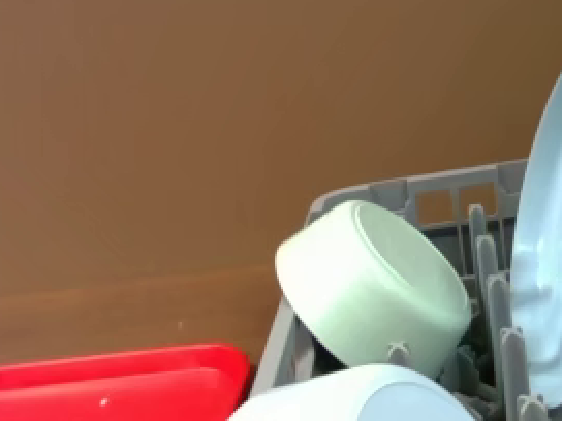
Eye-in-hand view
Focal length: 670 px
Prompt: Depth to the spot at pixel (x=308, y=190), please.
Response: approximately 62.5cm

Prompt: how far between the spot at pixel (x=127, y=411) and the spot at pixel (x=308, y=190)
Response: approximately 25.6cm

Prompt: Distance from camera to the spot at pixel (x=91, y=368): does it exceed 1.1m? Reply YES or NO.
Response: NO

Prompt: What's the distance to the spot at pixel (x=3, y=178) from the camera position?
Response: approximately 68.5cm

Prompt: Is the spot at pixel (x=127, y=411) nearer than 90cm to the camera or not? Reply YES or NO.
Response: YES

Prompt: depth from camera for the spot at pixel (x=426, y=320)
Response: approximately 32.7cm

